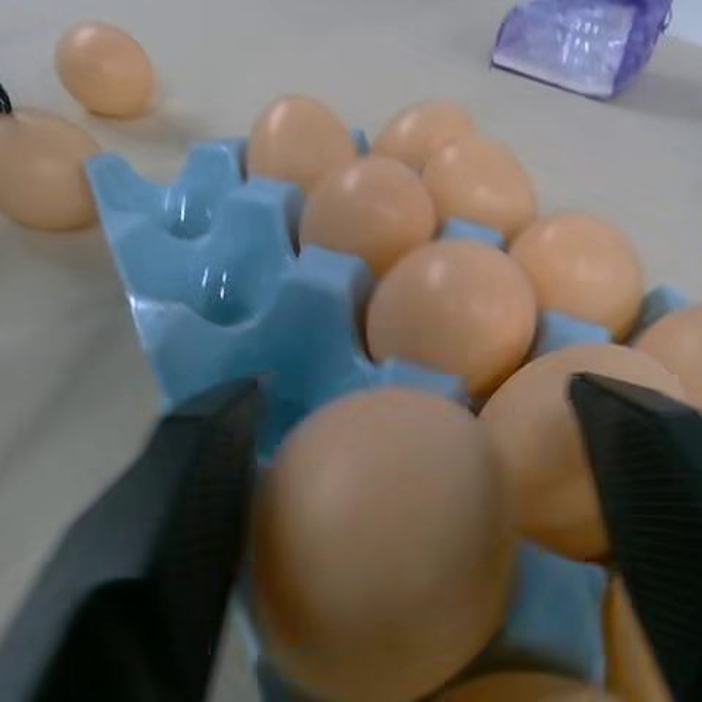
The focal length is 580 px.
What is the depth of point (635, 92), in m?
0.437
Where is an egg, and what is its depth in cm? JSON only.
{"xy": [383, 569], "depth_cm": 7.6}
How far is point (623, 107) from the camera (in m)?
0.406
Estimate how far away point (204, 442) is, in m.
0.074
